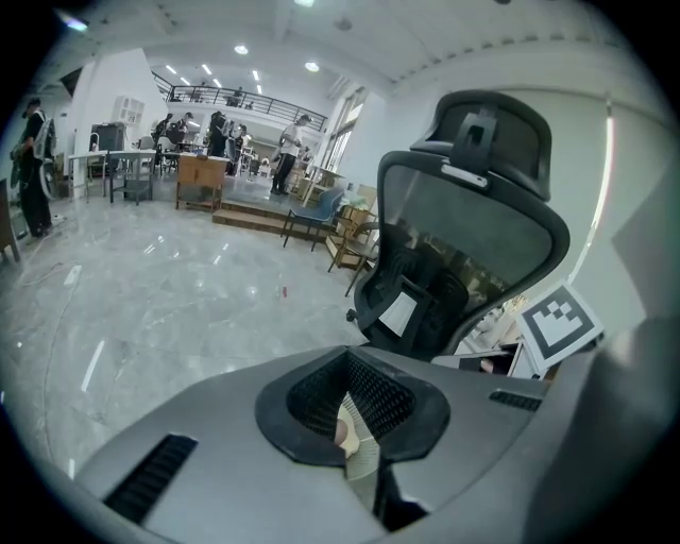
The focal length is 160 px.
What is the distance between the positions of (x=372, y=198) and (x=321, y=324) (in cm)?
180.8

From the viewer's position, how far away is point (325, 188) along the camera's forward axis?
2575 millimetres

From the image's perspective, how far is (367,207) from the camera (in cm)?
182.4

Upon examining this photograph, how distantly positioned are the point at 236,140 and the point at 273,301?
3.726 m

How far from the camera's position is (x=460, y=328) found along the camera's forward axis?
0.435 metres

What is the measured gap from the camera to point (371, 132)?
2.289 meters

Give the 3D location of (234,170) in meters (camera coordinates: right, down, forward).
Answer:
(-2.654, -2.417, 3.068)

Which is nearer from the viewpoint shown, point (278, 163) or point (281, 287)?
point (281, 287)

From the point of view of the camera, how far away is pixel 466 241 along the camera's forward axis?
34.4 centimetres

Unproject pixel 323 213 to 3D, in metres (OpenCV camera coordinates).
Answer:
(-0.239, -0.670, 1.806)

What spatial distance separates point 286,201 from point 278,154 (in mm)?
1181

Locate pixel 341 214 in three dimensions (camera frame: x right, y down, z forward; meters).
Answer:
(-0.028, -0.660, 1.822)

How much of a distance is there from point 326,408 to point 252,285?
1185 mm

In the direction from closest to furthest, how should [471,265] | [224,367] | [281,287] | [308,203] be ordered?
[471,265] → [224,367] → [281,287] → [308,203]

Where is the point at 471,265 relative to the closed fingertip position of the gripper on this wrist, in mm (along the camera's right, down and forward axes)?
(330, -67, 252)

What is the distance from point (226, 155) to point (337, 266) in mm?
3286

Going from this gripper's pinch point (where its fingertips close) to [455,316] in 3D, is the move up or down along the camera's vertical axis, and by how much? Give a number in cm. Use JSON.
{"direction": "down", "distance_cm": 9.3}

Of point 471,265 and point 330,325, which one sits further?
point 330,325

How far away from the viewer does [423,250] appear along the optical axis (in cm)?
46.7

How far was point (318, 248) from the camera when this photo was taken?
204.8 centimetres

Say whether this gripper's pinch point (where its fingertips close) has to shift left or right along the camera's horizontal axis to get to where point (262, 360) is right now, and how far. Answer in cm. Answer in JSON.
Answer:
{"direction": "left", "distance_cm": 39.7}

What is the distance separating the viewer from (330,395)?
85 millimetres

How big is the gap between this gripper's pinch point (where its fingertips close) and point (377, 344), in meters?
0.583

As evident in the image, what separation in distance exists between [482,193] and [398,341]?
1.646 ft

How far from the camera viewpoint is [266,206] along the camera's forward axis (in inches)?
86.89

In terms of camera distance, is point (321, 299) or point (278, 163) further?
point (278, 163)

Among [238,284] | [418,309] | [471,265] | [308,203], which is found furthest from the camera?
[308,203]
